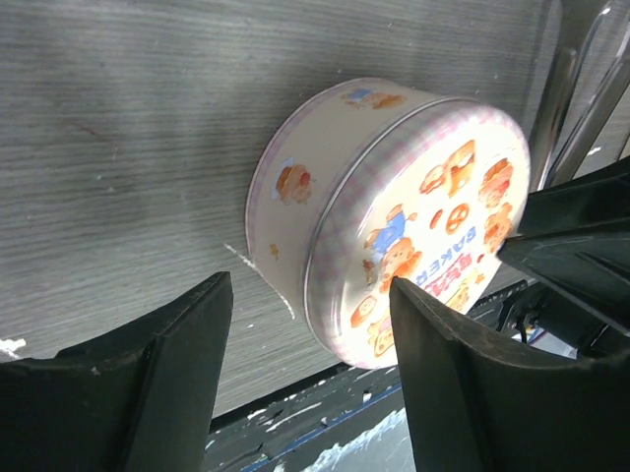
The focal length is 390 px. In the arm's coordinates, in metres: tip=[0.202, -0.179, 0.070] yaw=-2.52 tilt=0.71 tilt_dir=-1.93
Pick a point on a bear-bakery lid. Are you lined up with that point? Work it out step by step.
Bear-bakery lid: at (429, 204)
Spot straight below the gripper: (309, 281)
Error right in the picture ≈ 0.048 m
Error up in the picture ≈ 0.026 m
Picture right, in the arm's axes = (cos(yaw), sin(yaw)) = (cos(-2.52), sin(-2.52)) = (-0.813, -0.582)
Picture up, in the arm's axes = (-sin(yaw), cos(yaw)) = (0.582, -0.813)
Move = error right × picture right + error up × picture up = 0.048 × (-0.813, -0.582) + 0.026 × (0.582, -0.813) = (-0.024, -0.049) m
New position = tip + move = (0.202, -0.179) + (-0.024, -0.049) = (0.178, -0.228) m
Length of the move = √((-0.024)² + (-0.049)²) = 0.055 m
Lined up (within 0.02 m)? 0.055 ≥ 0.02, so no
